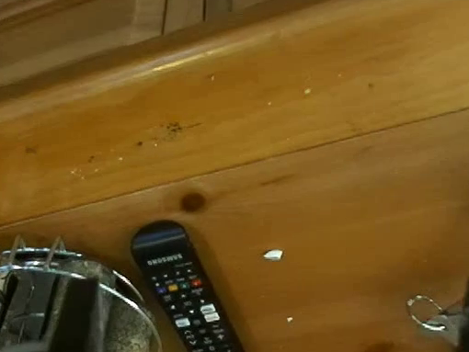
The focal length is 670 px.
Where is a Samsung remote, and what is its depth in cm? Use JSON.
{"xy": [191, 299], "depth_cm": 49.4}
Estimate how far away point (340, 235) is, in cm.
46.8
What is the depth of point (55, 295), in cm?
46.2
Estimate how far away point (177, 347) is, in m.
0.57
